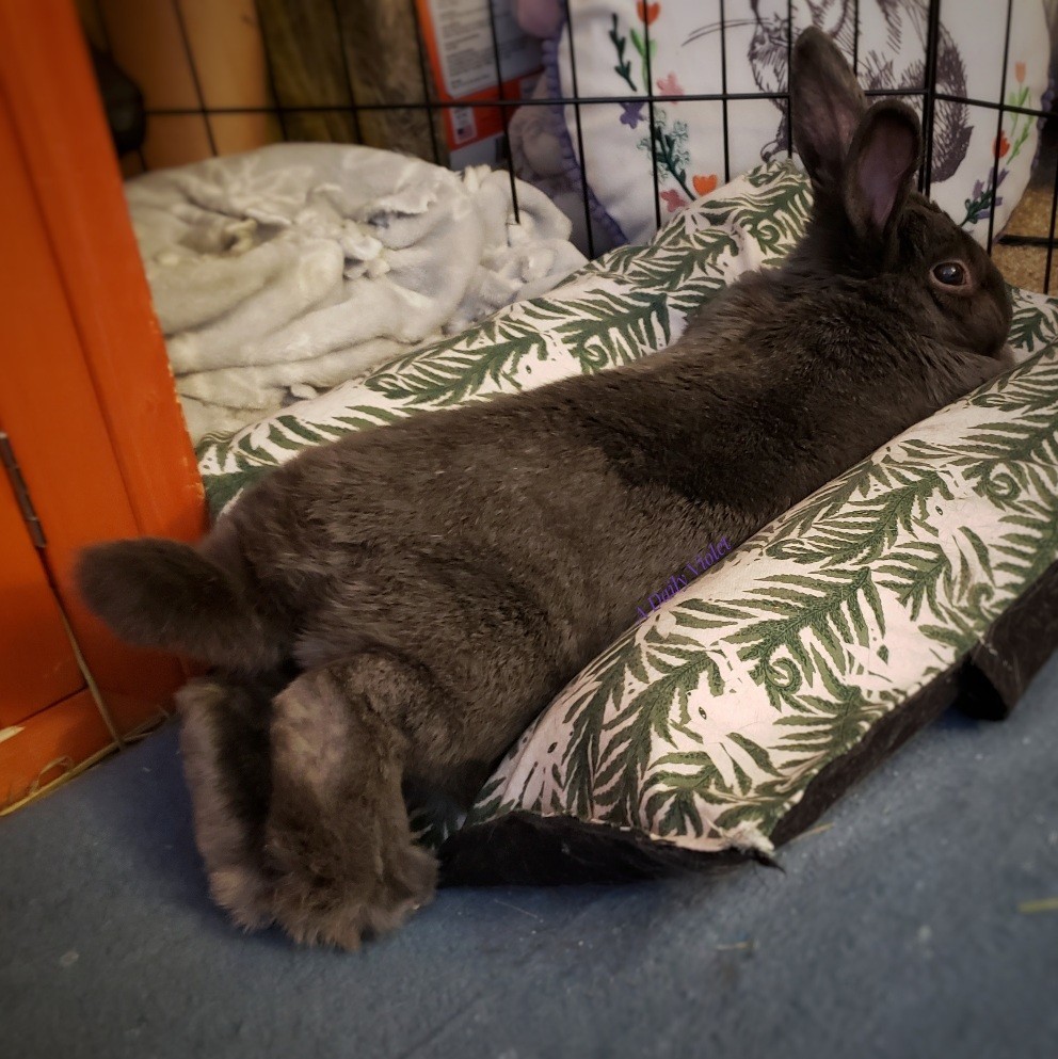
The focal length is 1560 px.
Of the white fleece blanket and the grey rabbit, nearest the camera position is the grey rabbit.
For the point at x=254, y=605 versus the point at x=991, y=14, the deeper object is the point at x=991, y=14.
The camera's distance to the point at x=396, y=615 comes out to 0.731m.
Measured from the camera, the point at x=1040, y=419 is 0.778m away.
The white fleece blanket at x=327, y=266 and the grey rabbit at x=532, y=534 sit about 0.313m from each other.
